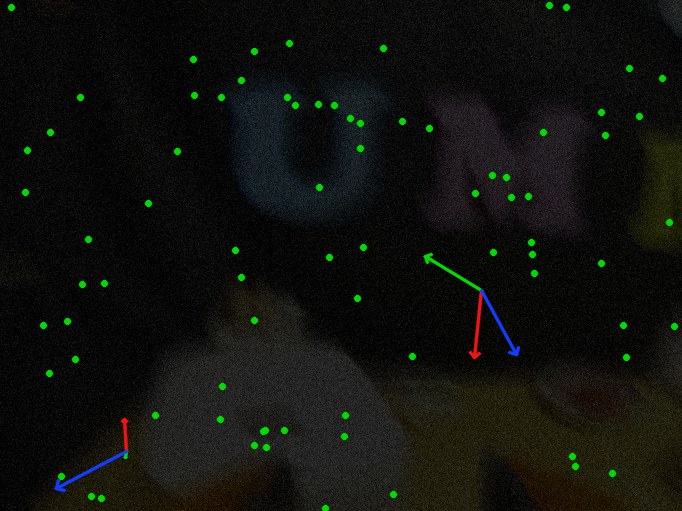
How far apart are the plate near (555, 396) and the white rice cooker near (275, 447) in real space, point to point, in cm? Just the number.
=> 59.0
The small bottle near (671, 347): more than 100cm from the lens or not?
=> No
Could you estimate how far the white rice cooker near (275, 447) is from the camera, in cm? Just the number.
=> 31.9
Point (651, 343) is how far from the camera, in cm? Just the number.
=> 79.7
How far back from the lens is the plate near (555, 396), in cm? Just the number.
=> 68.7
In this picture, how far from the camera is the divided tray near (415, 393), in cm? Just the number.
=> 73.1
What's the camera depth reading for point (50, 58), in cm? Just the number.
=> 76.9
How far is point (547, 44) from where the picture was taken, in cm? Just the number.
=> 75.4
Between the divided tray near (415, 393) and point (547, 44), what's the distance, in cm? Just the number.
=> 86.1
